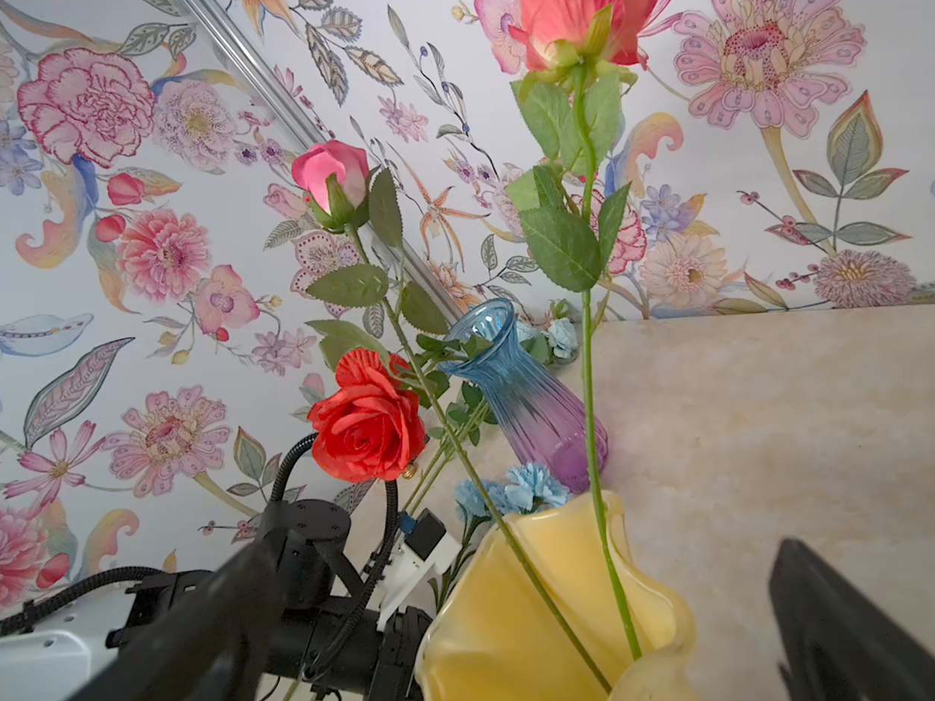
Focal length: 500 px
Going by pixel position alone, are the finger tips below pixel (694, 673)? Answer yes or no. no
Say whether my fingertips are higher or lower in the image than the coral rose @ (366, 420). lower
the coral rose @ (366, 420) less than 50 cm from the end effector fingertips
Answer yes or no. yes
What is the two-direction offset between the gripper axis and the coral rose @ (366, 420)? left: 10.6 cm / down: 13.4 cm
